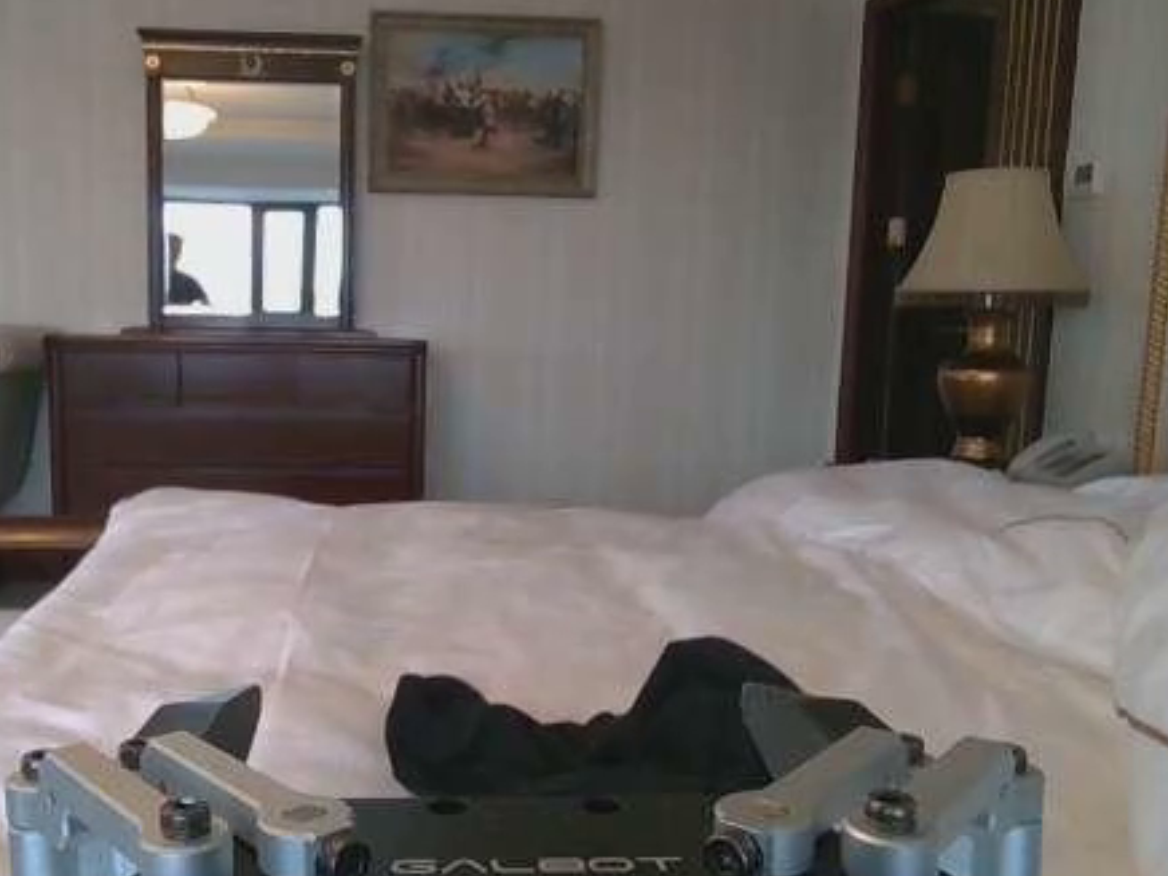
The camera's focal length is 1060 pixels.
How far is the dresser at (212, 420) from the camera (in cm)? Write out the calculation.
Real span ≈ 113.9 cm
Endpoints: (51, 426), (423, 413)
Apparent span = √((423 - 51)² + (426 - 413)²) = 372 px
Distance from the camera = focal length × real span / apparent span = 1060 × 113.9 / 372 = 324.6 cm
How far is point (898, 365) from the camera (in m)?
3.709
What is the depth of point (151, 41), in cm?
345.5
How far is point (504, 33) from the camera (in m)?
3.642
